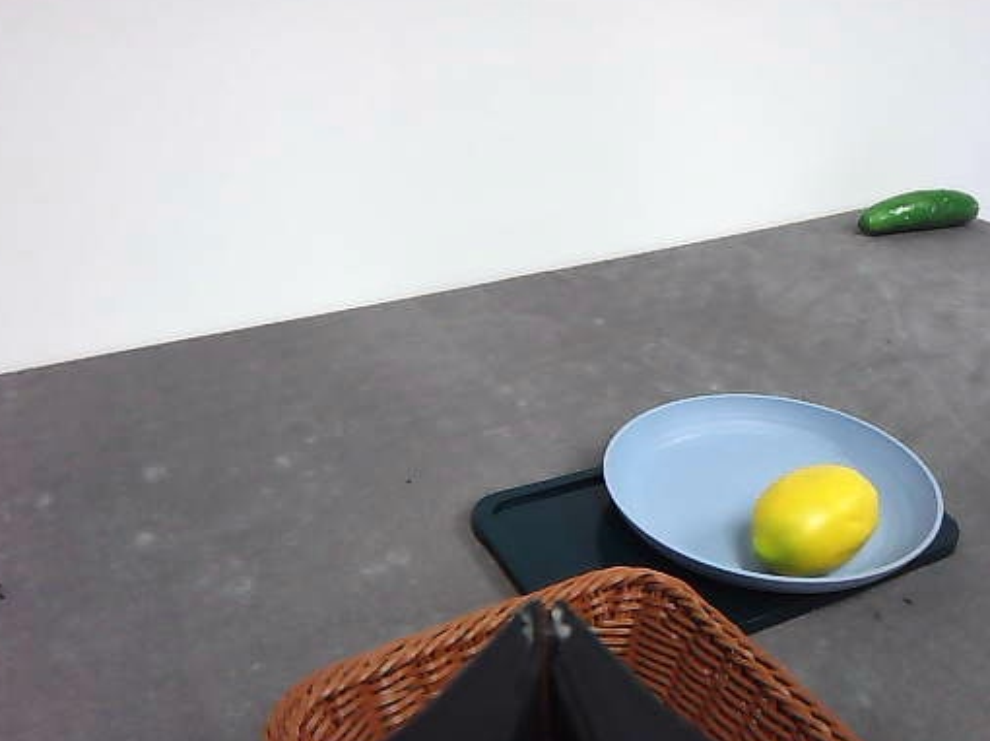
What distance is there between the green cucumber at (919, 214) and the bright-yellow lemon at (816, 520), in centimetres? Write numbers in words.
Sixty-eight centimetres
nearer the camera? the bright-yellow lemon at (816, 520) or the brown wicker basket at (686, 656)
The brown wicker basket
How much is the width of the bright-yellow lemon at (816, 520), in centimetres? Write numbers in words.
Seven centimetres
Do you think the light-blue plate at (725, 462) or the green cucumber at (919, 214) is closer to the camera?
The light-blue plate
